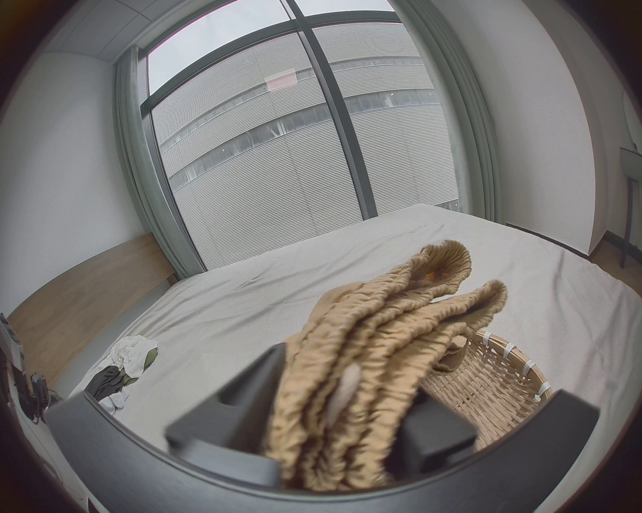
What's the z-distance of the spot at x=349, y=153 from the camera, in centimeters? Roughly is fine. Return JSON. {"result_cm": 98}
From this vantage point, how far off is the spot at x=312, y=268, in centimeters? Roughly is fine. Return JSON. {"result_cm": 63}
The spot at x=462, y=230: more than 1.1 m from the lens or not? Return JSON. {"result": false}
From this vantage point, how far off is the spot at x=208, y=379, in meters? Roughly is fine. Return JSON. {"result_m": 0.28}
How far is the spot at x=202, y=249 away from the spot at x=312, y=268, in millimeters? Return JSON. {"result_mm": 1123}
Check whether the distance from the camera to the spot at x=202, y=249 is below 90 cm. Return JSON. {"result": false}
